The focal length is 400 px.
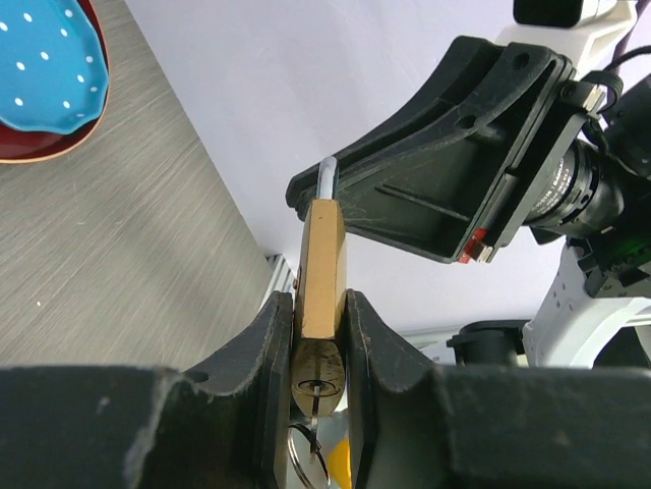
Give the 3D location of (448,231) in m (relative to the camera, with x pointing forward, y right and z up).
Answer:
(0.198, 0.060, 0.007)

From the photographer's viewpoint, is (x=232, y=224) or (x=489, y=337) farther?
(x=232, y=224)

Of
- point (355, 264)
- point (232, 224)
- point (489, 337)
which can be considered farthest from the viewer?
point (355, 264)

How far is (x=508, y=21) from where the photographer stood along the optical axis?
0.536m

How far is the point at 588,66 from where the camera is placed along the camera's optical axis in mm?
208

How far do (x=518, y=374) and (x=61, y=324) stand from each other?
0.442 meters

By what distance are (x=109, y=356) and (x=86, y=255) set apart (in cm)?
10.9

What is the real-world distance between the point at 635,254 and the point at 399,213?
6.91 inches

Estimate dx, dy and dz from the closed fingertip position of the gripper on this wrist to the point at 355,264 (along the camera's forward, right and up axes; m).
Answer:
(0.677, 0.063, -0.018)

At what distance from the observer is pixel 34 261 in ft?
1.195

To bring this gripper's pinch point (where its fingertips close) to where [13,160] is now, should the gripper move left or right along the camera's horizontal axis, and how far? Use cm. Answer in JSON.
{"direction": "left", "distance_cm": 27.2}

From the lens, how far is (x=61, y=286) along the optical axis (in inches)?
15.14

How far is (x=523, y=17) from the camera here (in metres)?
0.218

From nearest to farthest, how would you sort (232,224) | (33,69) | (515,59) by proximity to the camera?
1. (515,59)
2. (33,69)
3. (232,224)

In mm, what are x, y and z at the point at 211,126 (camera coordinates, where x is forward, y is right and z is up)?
(683, -198, 205)

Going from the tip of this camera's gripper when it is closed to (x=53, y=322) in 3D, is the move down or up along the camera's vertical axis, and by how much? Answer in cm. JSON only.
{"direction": "down", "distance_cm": 5.3}

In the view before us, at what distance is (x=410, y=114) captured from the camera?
7.06 inches

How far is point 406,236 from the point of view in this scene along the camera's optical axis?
200 mm

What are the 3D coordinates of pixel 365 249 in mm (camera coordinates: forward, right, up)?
(800, 78, -5)

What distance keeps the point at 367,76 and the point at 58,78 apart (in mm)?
403

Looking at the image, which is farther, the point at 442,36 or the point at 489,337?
the point at 442,36

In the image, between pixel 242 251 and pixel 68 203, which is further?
pixel 242 251

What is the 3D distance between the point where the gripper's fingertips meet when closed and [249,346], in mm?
62

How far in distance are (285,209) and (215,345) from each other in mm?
297

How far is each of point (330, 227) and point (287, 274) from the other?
74.1cm

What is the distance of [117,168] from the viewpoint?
18.76 inches

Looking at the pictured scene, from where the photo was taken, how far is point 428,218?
195mm
